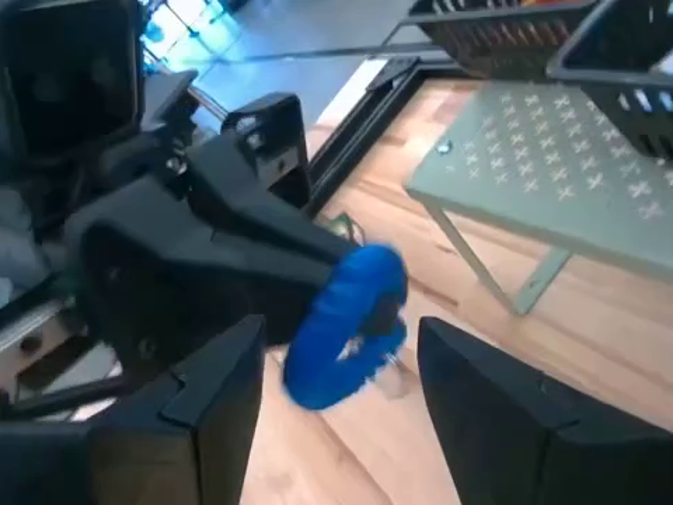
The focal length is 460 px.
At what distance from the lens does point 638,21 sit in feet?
0.51

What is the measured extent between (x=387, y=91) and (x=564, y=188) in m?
0.47

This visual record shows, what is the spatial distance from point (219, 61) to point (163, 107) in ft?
15.54

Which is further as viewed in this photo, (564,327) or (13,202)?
(564,327)

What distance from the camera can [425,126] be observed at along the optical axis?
0.55m

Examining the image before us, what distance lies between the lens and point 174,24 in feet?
16.28

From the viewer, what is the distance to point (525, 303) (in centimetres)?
34.0

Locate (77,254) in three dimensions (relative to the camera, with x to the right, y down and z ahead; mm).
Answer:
(-64, 1, 108)

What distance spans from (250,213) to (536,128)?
0.15m

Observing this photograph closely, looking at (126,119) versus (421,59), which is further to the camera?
(421,59)

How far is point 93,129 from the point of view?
0.14 m

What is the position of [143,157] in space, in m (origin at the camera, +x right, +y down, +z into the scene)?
(-0.065, -0.032, 0.148)

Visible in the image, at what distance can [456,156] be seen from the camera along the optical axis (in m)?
0.24

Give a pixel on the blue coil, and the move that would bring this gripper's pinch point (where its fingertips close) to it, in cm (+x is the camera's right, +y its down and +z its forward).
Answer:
[345,326], offset (-0.1, -0.1, 0.1)

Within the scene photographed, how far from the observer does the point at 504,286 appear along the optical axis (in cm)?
36.1

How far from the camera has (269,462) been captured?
0.40m

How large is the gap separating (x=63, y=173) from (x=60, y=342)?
2.16 inches

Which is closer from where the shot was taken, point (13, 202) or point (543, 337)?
point (13, 202)
